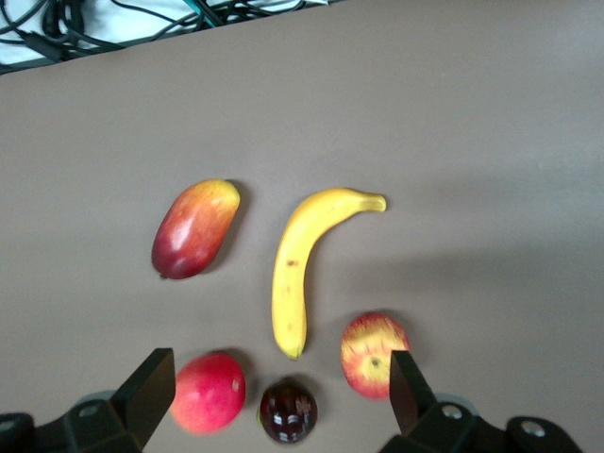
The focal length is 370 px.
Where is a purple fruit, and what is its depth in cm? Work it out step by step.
Pixel: (288, 411)
Opposite edges: (265, 390), (308, 433)
Span in pixels = √((308 - 265)² + (433 - 390)²) = 61 px
True span ≈ 5.9 cm
Depth = focal length × true span / span in pixels = 370 × 5.9 / 61 = 35.8 cm
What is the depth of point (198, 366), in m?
0.38
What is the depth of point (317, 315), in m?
0.40
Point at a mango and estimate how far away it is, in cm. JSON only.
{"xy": [194, 228], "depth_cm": 35.9}
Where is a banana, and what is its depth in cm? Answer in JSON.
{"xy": [302, 264], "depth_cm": 35.9}
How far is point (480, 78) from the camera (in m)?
0.35
